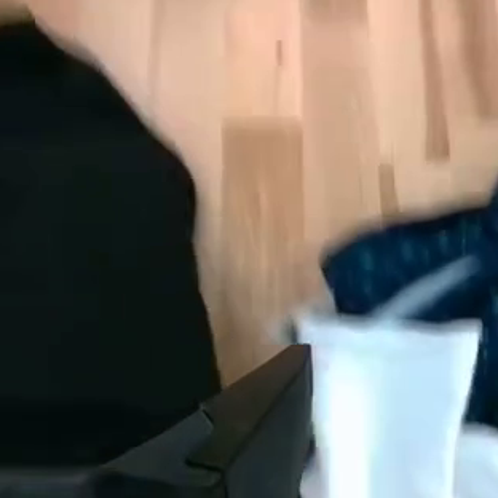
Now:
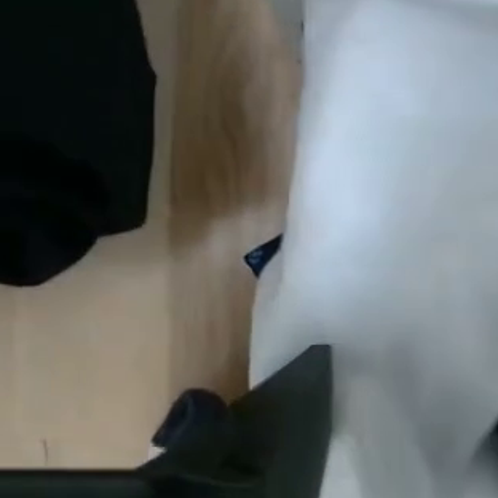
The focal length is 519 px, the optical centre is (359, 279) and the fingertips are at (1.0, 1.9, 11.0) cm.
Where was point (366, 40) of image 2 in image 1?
[341, 376]
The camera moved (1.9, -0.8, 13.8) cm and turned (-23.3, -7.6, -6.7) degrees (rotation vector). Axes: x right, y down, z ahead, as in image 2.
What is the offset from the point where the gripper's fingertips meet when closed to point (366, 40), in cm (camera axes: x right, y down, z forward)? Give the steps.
In image 1: (341, 376)
Lens distortion: small
Corrected for the turn = (341, 376) rotated by (23.3, 7.6, 6.7) degrees = (412, 163)
Shift in y = 163 - 40 = 123 px
Pixels from centre = 163 - 279 = -116 px
Depth = (focal length * move down - pixels from centre * move ahead) / shift = (519 * (-0.8) - (-116) * 13.8) / 123 = (-415.2 - (-1600.8)) / 123 = 1185.6 / 123 = 9.6 cm
Right of the camera = (x - centre x) * depth / focal length = (366 - 359) * 9.6 / 519 = 0.1 cm
Down from the camera = (y - centre y) * depth / focal length = (40 - 279) * 9.6 / 519 = -4.4 cm
From the fingertips = (right, down, depth) - fingertips = (0.1, -4.4, 9.6) - (1.0, 1.9, 11.0) = (-0.9, -6.3, -1.4) cm
Between the fingers? no
